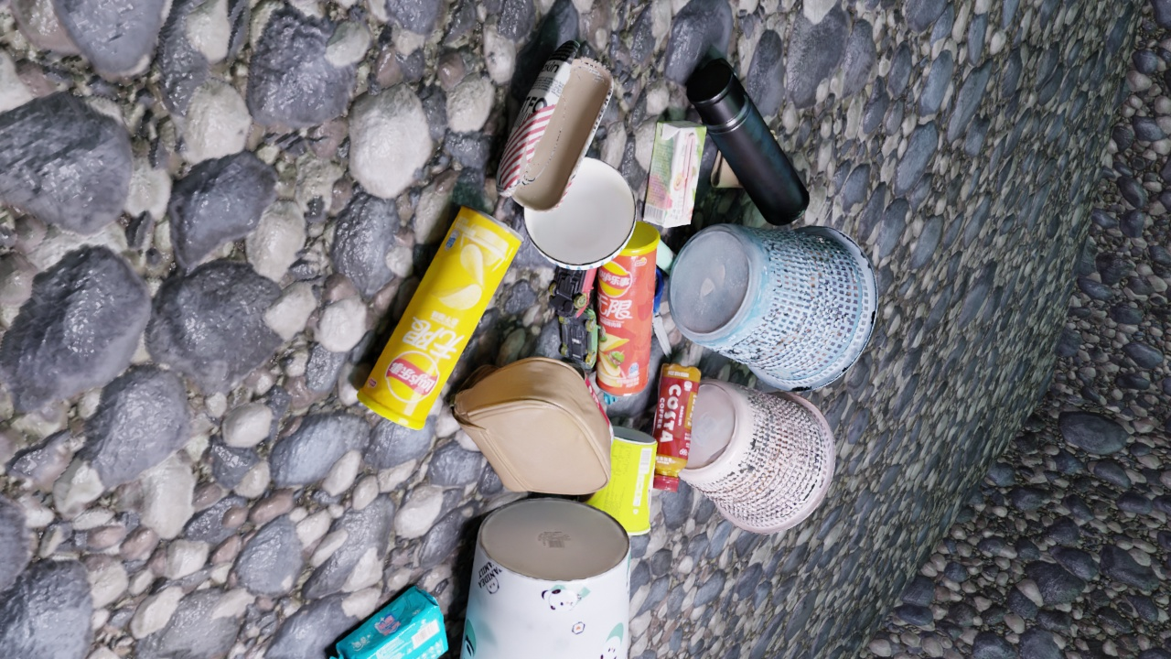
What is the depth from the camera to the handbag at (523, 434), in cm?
94.4
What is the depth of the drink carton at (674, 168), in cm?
101.3
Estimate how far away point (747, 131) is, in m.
1.028
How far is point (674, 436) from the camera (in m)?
1.143
